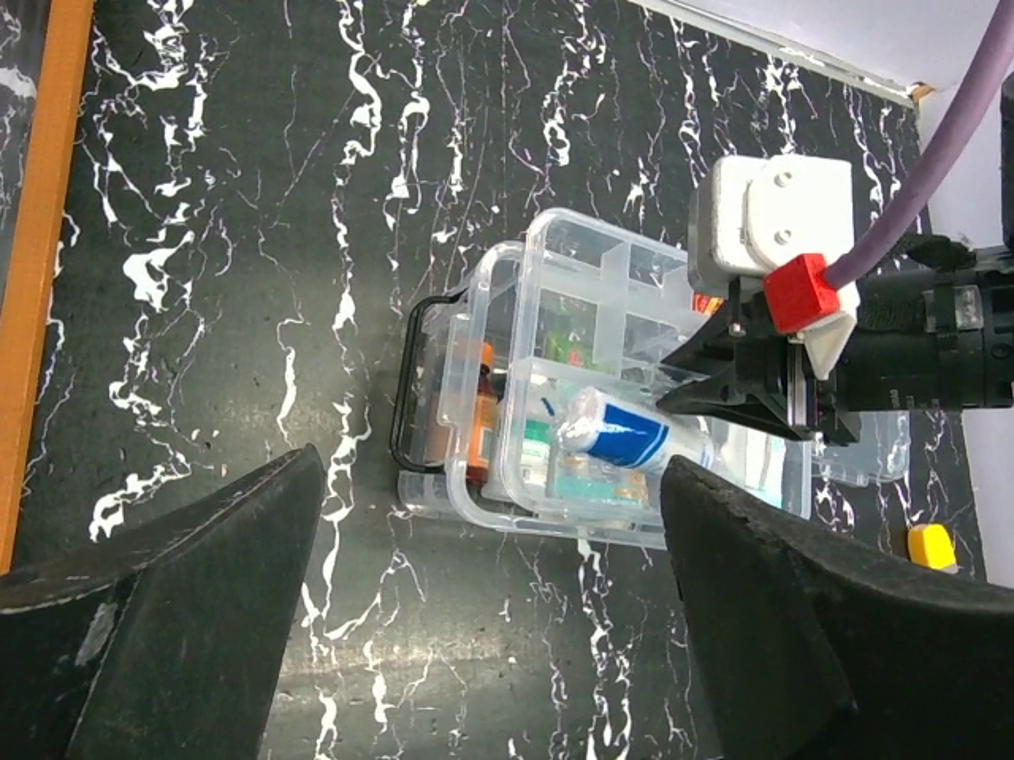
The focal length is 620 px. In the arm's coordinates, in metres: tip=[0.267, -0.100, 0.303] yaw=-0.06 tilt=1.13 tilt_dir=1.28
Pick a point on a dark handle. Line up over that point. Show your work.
Dark handle: at (414, 333)
Going straight down, the gripper lands at: (301, 495)
Error right in the image ≈ 0.055 m
Error up in the image ≈ 0.101 m
Image right, in the arm's axes = (cos(yaw), sin(yaw)) = (cos(-0.06), sin(-0.06)) = (0.998, -0.060)
Image up, in the arm's axes = (-sin(yaw), cos(yaw)) = (0.060, 0.998)
Move = error right · image right + error up · image up = 0.055 · (0.998, -0.060) + 0.101 · (0.060, 0.998) = (0.061, 0.097) m
Target = tip + move = (0.267, -0.100) + (0.061, 0.097) = (0.328, -0.003) m
Distance to move = √(0.061² + 0.097²) = 0.115 m
Lined up before the move (within 0.02 m)? 0.115 ≥ 0.02, so no
